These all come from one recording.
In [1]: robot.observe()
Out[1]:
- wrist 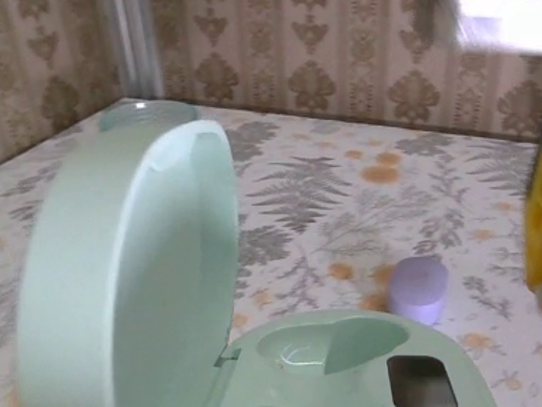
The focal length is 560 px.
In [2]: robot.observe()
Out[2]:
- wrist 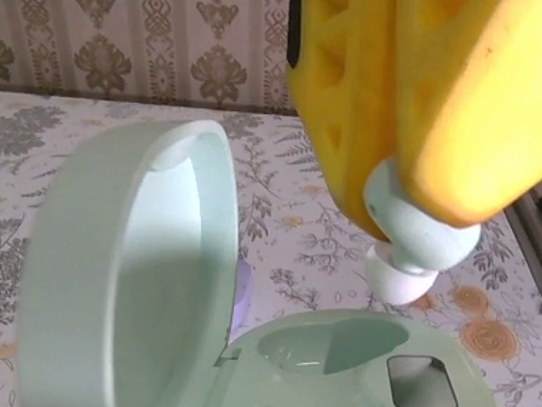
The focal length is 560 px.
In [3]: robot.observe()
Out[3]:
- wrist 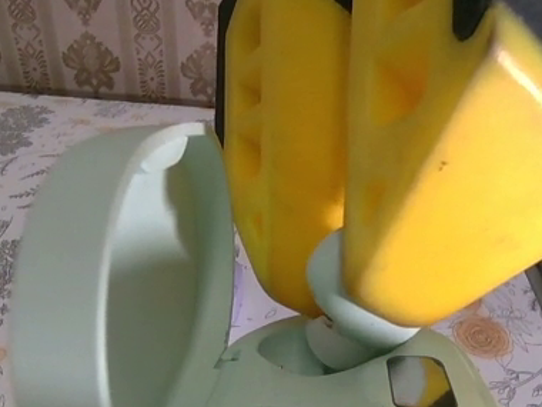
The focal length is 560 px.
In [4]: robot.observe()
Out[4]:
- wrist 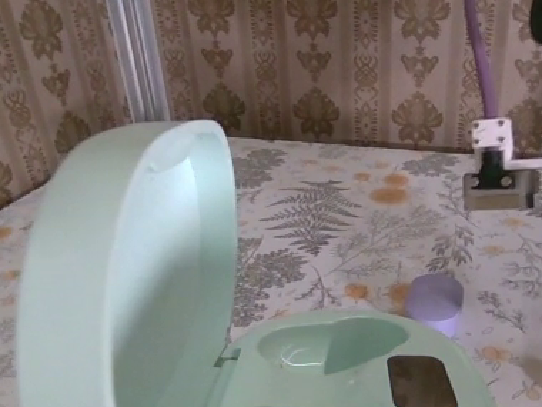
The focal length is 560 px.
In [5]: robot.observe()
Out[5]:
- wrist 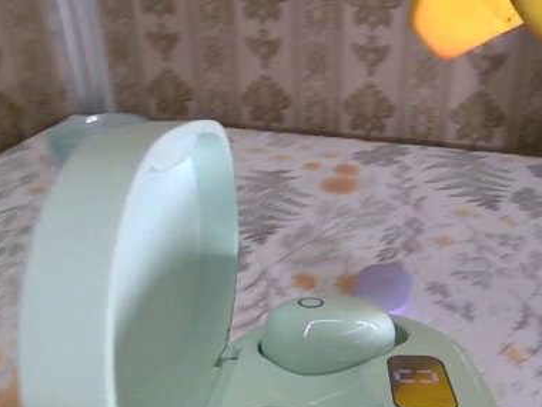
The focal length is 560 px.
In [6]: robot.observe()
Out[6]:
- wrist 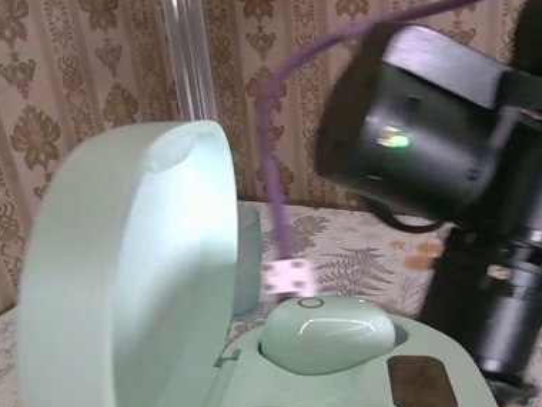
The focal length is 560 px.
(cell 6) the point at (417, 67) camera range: 205 millimetres
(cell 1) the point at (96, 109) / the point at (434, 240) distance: 528 millimetres
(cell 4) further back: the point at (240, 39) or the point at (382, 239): the point at (240, 39)
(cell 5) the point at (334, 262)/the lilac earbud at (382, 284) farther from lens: the point at (334, 262)
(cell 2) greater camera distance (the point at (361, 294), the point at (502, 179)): the point at (361, 294)
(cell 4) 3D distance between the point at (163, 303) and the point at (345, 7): 688 millimetres
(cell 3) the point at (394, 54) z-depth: 69 millimetres
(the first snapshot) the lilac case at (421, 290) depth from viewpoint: 366 millimetres
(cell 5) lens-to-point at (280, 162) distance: 644 millimetres
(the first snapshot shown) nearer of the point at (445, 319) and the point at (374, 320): the point at (374, 320)
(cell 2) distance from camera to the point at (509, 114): 72 millimetres
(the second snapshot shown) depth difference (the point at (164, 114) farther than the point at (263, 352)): 560 millimetres
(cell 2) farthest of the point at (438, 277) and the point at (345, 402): the point at (438, 277)
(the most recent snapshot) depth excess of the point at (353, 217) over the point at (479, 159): 559 millimetres
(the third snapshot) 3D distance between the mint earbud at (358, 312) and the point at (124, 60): 686 millimetres
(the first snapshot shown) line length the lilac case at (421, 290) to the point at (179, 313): 307 millimetres
